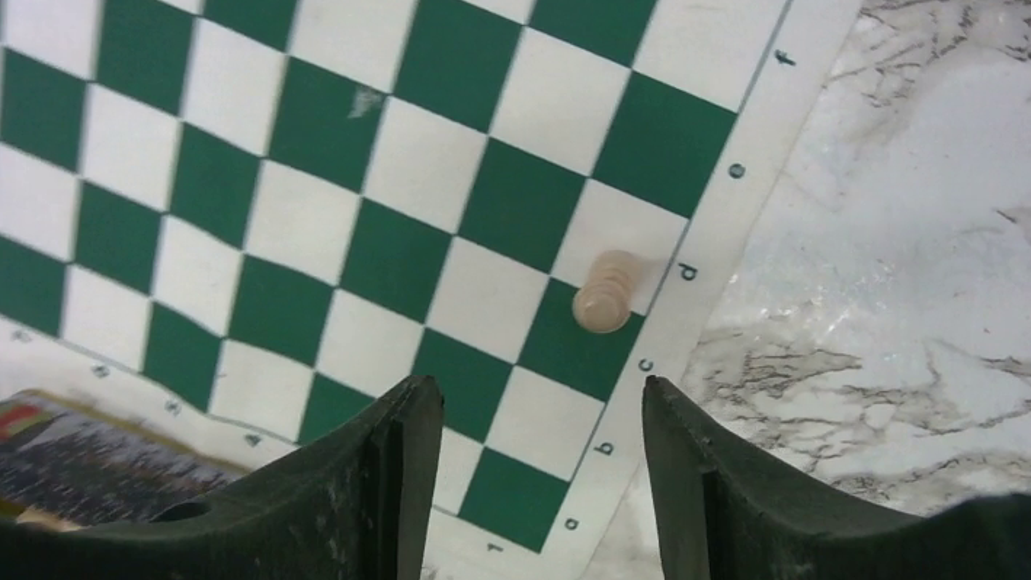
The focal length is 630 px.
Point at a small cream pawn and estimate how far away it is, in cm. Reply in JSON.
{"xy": [602, 298], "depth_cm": 17.8}
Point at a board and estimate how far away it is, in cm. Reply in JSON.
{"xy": [303, 163], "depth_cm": 22.6}
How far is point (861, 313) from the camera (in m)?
0.21
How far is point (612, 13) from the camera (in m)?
0.20
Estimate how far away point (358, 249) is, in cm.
23.3
